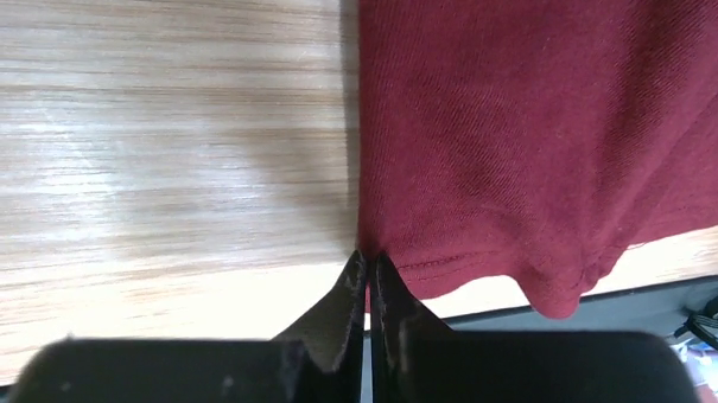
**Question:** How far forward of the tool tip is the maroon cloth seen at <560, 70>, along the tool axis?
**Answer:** Along the tool axis, the maroon cloth seen at <560, 70> sits beyond the tool tip by 1.0 centimeters.

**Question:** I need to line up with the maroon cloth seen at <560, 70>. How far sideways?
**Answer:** To be in line with the maroon cloth seen at <560, 70>, the fingertips should slide 4.4 centimeters right.

